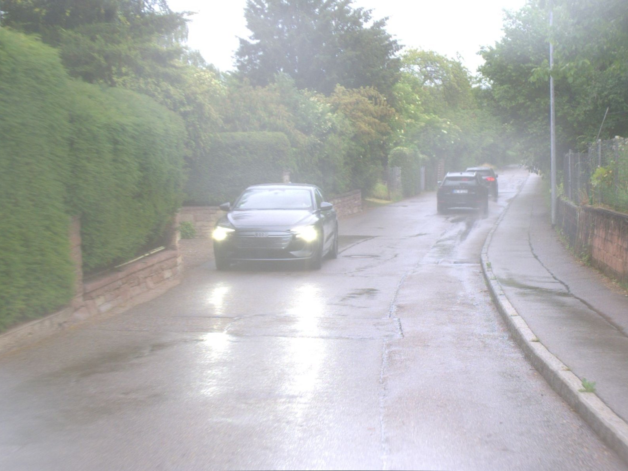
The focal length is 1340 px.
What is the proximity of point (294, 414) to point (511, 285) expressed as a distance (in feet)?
32.5

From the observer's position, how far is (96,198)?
1448 cm

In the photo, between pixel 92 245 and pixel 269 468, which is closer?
pixel 269 468

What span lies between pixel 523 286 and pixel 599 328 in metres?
4.88

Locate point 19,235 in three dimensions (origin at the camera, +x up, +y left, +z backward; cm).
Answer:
(0, 266, -1213)

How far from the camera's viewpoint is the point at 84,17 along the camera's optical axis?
2524 cm

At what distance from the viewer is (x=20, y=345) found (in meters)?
12.0

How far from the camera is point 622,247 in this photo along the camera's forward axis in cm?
1921

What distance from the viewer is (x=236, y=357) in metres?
12.3

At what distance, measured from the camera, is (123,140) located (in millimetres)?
15477

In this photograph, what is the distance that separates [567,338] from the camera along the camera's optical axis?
12.8 meters

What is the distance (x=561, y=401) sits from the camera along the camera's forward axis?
1022 cm

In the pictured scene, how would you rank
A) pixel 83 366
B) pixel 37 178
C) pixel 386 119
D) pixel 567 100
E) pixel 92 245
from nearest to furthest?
pixel 83 366 < pixel 37 178 < pixel 92 245 < pixel 567 100 < pixel 386 119

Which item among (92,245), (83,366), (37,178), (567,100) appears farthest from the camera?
(567,100)

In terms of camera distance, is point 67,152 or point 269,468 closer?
point 269,468

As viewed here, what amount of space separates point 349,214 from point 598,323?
90.4ft

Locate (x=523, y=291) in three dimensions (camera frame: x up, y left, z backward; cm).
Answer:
(-75, -283, -1818)

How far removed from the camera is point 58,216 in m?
13.4

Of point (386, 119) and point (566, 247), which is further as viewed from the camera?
point (386, 119)

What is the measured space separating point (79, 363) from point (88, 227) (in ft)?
10.4

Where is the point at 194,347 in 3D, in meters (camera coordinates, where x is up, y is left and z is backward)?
(-1.06, 1.14, -12.87)

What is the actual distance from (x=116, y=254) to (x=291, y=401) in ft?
19.2

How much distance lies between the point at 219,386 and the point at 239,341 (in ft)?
9.02
